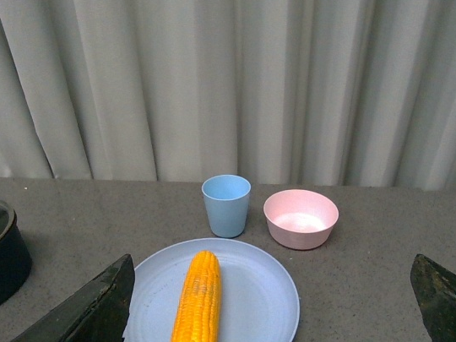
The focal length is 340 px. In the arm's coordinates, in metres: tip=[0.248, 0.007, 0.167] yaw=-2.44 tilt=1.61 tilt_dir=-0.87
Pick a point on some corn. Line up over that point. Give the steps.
Corn: pixel (193, 339)
Going straight down, the gripper lands: below the image
Gap right in the image: about -0.060 m
Gap up in the image: about 0.149 m
Image right, in the arm's axes = (cos(yaw), sin(yaw)) = (cos(-2.44), sin(-2.44)) = (-0.764, -0.645)
Image up, in the arm's axes = (-sin(yaw), cos(yaw)) = (0.645, -0.764)
Move = gap right * image right + gap up * image up = -0.060 * (-0.764, -0.645) + 0.149 * (0.645, -0.764) = (0.142, -0.075) m
Goal = tip + move = (0.248, 0.007) + (0.142, -0.075) = (0.390, -0.068) m
Length of the move = sqrt(0.142^2 + (-0.075)^2) = 0.161 m
Lined up before moving (within 0.02 m)? 0.161 >= 0.02, so no
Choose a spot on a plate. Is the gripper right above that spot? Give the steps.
Plate: pixel (259, 316)
Going straight down, the gripper lands: below the image
Gap right in the image: about 0.010 m
Gap up in the image: about 0.216 m
Image right, in the arm's axes = (cos(yaw), sin(yaw)) = (cos(-2.44), sin(-2.44)) = (-0.764, -0.645)
Image up, in the arm's axes = (-sin(yaw), cos(yaw)) = (0.645, -0.764)
Move = gap right * image right + gap up * image up = 0.010 * (-0.764, -0.645) + 0.216 * (0.645, -0.764) = (0.132, -0.171) m
Goal = tip + move = (0.248, 0.007) + (0.132, -0.171) = (0.380, -0.164) m
Length of the move = sqrt(0.132^2 + (-0.171)^2) = 0.216 m
Lined up (within 0.02 m)? 0.216 >= 0.02, so no
